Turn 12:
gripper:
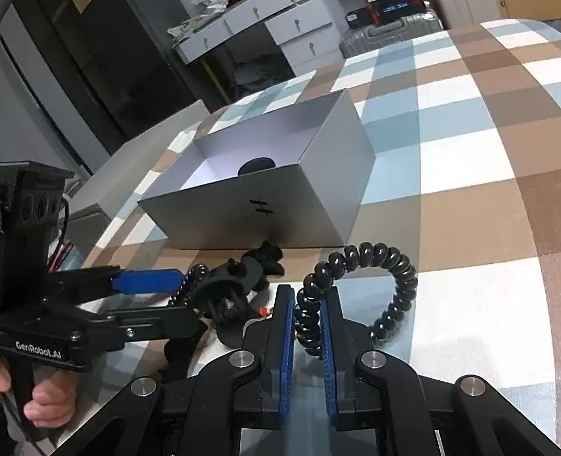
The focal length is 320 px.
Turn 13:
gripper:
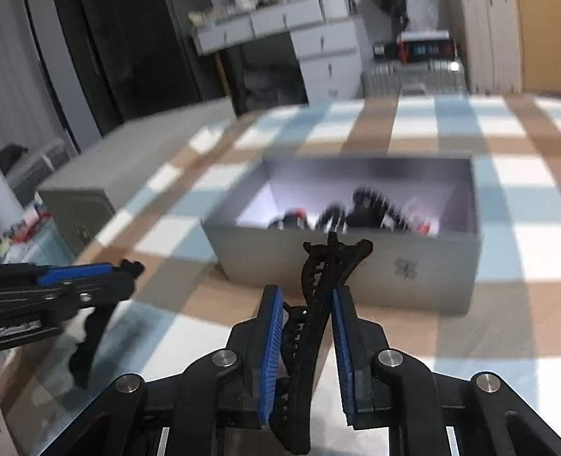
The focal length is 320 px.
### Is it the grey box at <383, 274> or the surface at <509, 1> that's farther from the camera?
The surface at <509, 1>

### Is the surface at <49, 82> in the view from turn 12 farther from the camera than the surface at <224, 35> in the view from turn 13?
Yes

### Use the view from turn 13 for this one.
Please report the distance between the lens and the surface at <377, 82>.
Around 1.27 meters

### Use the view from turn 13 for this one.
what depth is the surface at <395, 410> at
Around 0.06 meters

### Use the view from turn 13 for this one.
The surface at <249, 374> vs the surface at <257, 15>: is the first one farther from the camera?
No

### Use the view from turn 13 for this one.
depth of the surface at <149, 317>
Around 0.26 meters

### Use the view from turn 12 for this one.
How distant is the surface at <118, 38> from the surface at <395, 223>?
Around 2.35 meters

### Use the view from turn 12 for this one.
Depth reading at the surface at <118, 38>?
Around 1.73 meters

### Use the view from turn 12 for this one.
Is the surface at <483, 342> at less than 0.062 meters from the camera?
No

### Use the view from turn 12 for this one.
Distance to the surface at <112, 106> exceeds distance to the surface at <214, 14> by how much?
Around 0.74 meters

